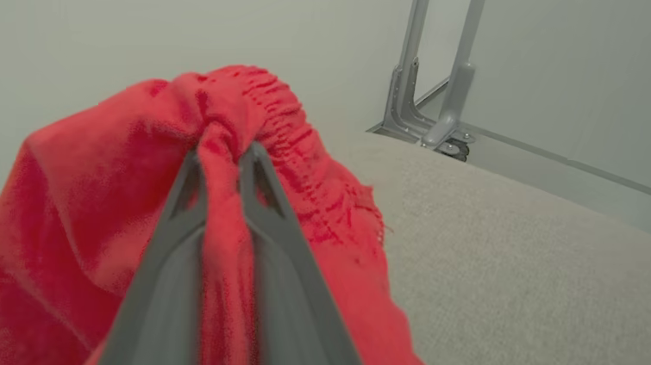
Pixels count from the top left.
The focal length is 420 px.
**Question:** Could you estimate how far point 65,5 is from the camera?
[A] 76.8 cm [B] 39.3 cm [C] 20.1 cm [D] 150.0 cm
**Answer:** B

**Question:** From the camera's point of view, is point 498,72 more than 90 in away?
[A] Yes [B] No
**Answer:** B

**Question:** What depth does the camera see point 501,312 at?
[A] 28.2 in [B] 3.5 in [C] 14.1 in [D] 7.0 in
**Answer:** C

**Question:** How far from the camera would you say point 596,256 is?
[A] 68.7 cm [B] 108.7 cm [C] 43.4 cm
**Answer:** C

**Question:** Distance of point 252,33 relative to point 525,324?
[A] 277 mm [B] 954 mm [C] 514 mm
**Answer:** C

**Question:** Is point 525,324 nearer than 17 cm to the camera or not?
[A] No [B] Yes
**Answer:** A

